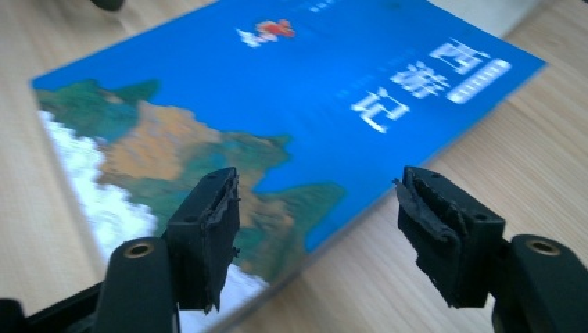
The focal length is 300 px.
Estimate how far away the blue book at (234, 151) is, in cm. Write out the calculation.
True size ≈ 24.2 cm
Endpoints: (87, 218), (491, 37)
Apparent size = sqrt((491 - 87)^2 + (218 - 37)^2) = 443 px
Distance = focal length * true size / apparent size = 300 * 24.2 / 443 = 16.4 cm
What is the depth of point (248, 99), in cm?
16.7
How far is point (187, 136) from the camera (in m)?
0.155
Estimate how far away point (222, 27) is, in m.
0.194
